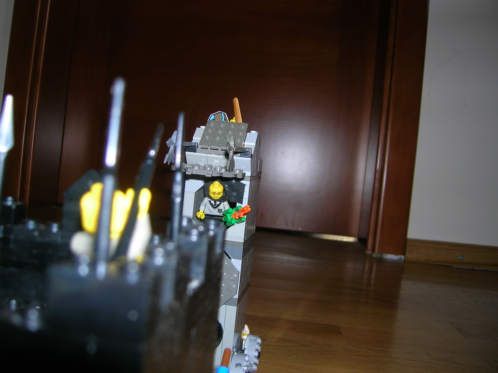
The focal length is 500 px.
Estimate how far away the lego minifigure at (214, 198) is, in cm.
37.1
